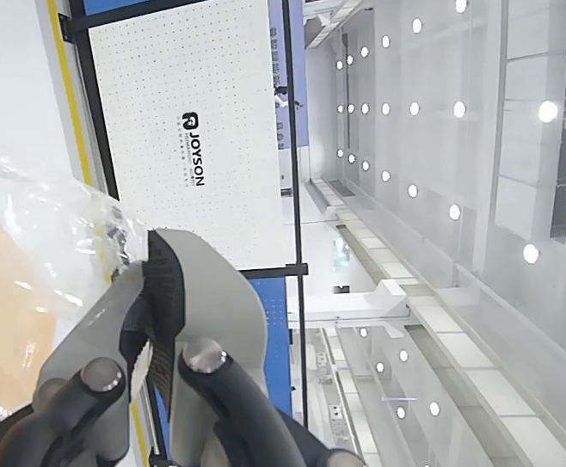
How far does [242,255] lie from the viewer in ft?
8.256

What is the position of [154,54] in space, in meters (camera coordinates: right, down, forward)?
(-0.684, -0.933, 2.184)

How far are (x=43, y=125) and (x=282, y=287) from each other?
5.251 feet

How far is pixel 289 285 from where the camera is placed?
2.659 m

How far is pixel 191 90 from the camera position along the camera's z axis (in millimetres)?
2246

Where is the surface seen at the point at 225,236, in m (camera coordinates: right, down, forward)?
(-0.351, 0.064, 2.479)

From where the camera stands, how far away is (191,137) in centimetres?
231.4

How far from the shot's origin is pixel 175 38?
2166 millimetres

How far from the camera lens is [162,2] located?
2113 mm

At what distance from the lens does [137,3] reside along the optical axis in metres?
2.108

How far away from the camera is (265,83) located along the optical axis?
2256 millimetres

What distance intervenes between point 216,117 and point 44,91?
902mm

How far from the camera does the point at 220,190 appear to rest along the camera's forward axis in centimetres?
240.7

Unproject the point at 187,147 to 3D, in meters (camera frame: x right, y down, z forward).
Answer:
(-0.539, -0.441, 2.329)
